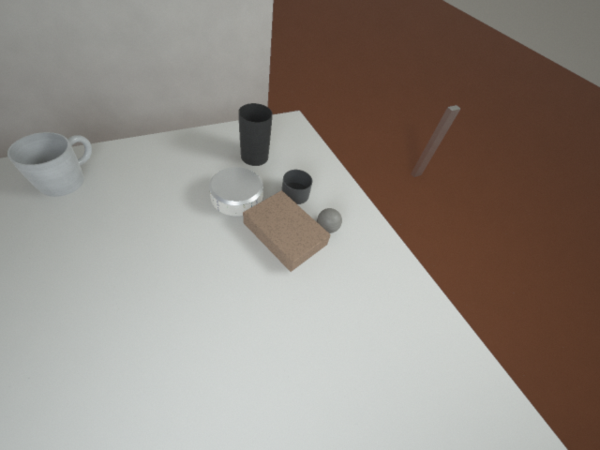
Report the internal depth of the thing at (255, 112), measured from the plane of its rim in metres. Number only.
0.091
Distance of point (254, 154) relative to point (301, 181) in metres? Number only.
0.097
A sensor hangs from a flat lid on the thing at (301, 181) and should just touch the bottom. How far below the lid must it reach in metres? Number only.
0.030
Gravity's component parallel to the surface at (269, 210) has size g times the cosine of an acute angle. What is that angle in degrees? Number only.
90
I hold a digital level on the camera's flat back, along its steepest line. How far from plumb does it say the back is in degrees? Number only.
51
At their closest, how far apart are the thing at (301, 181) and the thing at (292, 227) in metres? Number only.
0.008
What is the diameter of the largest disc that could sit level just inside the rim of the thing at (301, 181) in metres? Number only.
0.048
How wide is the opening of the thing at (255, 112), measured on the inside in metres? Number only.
0.054
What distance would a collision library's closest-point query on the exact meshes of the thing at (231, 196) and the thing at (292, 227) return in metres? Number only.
0.006
